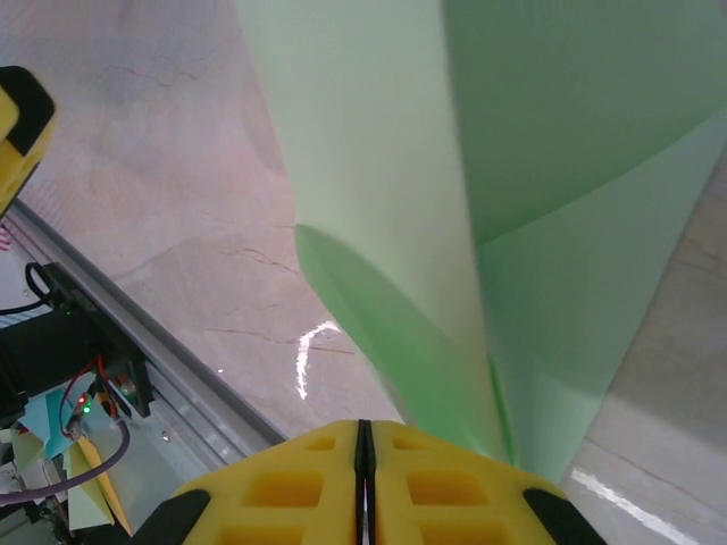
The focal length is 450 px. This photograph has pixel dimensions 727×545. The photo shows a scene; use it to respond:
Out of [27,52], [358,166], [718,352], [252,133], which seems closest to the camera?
[718,352]

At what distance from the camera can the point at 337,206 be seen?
13.5 centimetres

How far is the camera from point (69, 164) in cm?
30.2

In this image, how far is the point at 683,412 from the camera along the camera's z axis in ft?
0.289

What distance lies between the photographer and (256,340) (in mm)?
201

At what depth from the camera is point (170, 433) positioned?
1.157 ft

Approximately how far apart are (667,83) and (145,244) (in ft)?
0.823

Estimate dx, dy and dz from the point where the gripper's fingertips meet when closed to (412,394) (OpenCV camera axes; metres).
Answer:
(0.016, 0.003, 0.049)

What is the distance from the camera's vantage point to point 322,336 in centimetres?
16.5

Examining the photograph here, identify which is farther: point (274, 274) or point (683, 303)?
point (274, 274)

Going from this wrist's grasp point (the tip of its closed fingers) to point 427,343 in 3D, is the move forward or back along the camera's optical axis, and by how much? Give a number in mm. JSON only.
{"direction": "forward", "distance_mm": 37}

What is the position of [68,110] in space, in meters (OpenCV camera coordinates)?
(-0.175, -0.099, 0.266)

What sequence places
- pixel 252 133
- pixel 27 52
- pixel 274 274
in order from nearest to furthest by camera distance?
pixel 252 133 < pixel 274 274 < pixel 27 52

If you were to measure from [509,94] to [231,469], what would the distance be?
8.6 centimetres

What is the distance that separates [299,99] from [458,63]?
0.053m

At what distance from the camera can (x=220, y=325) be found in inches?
8.75

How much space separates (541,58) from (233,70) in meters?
0.102

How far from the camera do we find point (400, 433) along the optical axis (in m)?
0.082

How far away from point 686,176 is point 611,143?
1.3cm

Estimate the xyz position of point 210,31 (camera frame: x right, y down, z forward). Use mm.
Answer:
(-49, -81, 147)

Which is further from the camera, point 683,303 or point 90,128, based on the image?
point 90,128

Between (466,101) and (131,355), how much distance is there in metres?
0.326

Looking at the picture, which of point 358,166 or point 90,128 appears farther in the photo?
point 90,128

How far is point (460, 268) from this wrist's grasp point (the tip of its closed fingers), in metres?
0.048

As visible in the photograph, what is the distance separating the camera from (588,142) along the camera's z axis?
0.272ft

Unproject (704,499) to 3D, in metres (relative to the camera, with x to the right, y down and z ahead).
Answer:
(0.071, 0.046, 0.091)

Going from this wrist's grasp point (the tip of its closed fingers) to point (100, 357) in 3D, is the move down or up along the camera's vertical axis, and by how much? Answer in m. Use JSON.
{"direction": "down", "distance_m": 0.037}
